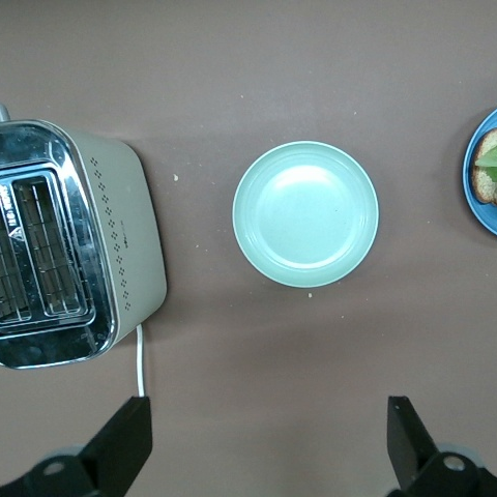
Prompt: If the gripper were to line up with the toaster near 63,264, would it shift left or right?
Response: left

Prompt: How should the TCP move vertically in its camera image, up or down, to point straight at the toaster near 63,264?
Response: up

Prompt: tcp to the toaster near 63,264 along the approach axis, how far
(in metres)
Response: approximately 0.247 m

